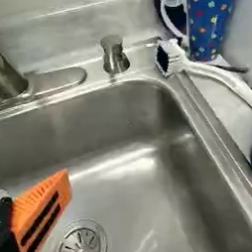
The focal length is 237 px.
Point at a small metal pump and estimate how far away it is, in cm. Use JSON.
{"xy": [114, 55], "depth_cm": 45.4}
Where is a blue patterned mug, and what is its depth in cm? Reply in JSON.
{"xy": [212, 15], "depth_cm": 39.2}
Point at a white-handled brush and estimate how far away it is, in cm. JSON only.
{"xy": [210, 71], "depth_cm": 43.4}
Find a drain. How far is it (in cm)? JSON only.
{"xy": [80, 250], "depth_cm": 48.9}
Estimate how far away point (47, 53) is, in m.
0.492
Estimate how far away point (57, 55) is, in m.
0.503
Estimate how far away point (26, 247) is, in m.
0.124
